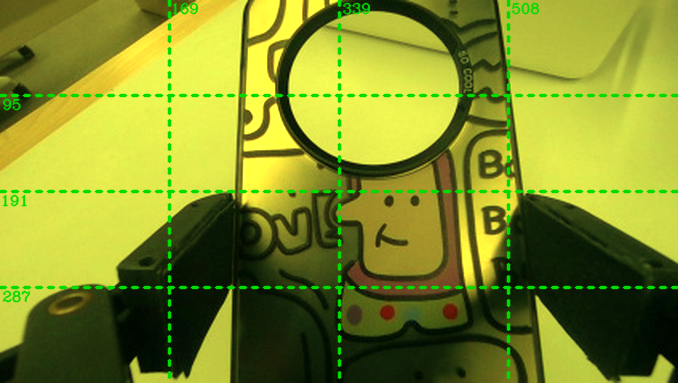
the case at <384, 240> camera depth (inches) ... 3
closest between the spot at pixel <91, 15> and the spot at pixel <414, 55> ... spot at pixel <414, 55>
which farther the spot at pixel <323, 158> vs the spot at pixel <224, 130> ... spot at pixel <224, 130>
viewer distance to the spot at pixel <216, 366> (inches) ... 7
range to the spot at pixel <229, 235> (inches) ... 3
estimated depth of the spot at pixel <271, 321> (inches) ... 3
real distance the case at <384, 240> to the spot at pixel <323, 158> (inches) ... 1
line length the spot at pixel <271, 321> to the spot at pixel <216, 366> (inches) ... 5
